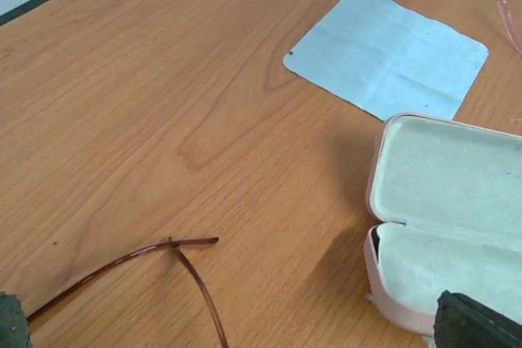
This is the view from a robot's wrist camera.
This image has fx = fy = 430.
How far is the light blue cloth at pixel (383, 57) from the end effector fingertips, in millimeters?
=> That's about 316 millimeters.
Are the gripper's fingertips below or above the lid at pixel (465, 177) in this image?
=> In the image, the gripper's fingertips are below the lid at pixel (465, 177).
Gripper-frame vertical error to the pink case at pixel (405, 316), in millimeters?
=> Move the gripper 81 millimeters down.
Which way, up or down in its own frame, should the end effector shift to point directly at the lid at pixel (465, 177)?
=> The gripper should go down.
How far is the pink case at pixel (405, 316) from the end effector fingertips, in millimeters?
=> That's about 146 millimeters.
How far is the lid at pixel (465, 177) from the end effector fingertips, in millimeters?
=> That's about 225 millimeters.
